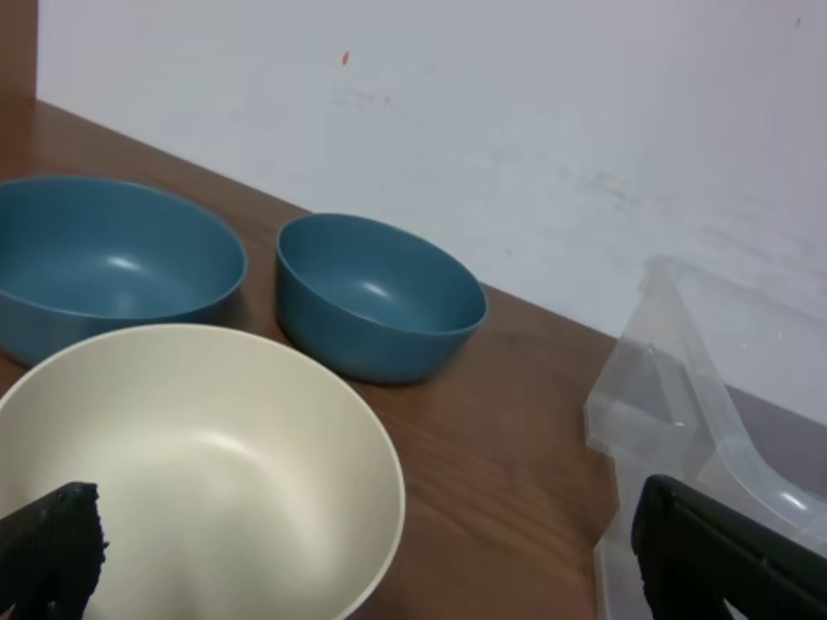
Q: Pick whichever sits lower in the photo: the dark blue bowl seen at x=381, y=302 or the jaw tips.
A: The jaw tips
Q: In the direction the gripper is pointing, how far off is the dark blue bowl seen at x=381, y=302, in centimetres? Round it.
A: Around 38 centimetres
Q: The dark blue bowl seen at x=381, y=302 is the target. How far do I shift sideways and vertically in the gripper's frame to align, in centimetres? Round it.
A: Right by 2 centimetres; down by 14 centimetres
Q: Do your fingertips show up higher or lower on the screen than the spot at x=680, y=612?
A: Higher
